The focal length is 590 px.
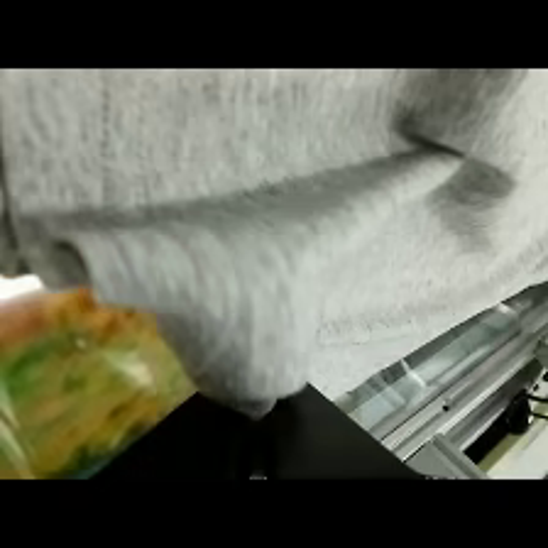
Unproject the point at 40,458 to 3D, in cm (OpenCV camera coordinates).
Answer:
(-7.0, 5.7, 19.2)

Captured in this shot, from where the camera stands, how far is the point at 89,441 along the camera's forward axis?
0.666 ft

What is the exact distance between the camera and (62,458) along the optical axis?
199 mm

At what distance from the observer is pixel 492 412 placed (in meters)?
0.627

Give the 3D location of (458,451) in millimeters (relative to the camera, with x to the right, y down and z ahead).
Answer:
(145, 120, 419)

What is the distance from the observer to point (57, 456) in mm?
197

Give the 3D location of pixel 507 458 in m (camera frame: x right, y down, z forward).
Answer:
(0.337, 0.235, 0.785)

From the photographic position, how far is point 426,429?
0.426 m

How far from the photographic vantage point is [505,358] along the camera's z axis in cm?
49.9

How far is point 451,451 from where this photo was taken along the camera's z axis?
16.26 inches

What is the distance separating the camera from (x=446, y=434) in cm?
45.4

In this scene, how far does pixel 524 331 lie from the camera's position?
1.715 feet
